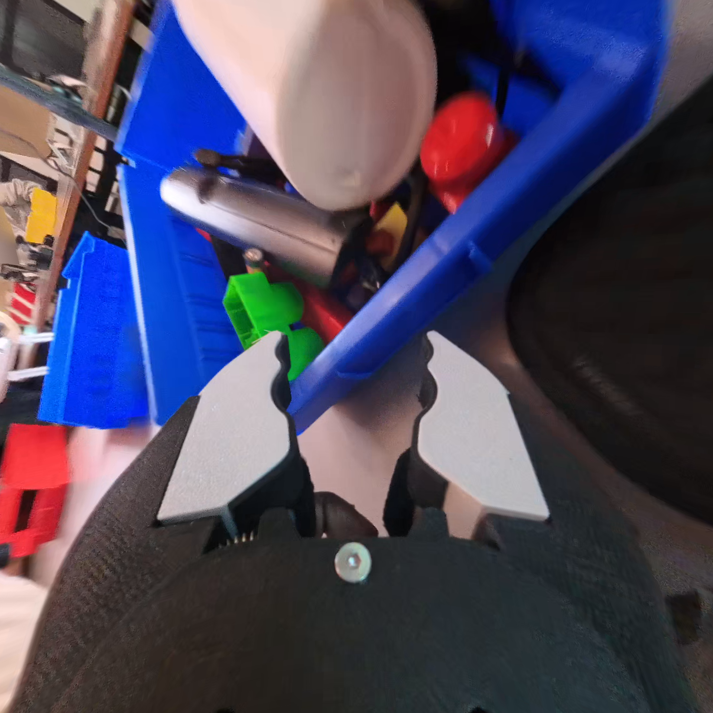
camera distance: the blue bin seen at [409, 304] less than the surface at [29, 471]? Yes.
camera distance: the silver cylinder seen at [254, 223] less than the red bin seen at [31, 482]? Yes.
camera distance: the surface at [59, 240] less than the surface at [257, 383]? No.
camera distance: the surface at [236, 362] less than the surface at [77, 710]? No.
